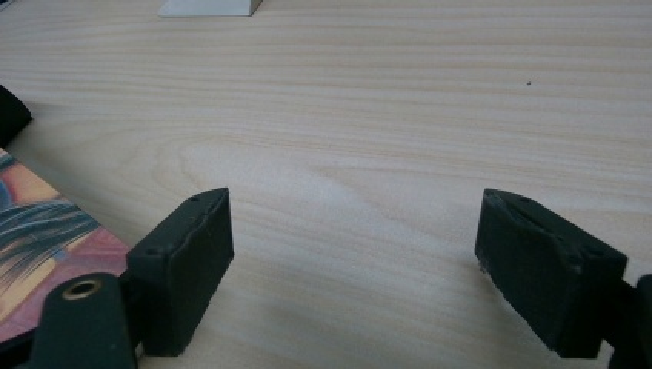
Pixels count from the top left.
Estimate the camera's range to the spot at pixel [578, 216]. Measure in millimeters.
That's 108 mm.
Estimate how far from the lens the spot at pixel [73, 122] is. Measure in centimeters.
It's roughly 18.9 cm from the lens.
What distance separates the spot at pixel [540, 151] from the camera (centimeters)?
Close to 12.4 cm.
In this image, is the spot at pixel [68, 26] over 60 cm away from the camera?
No.
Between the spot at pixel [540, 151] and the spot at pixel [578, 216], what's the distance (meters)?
It comes to 0.028 m.
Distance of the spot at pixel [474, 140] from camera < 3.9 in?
No.
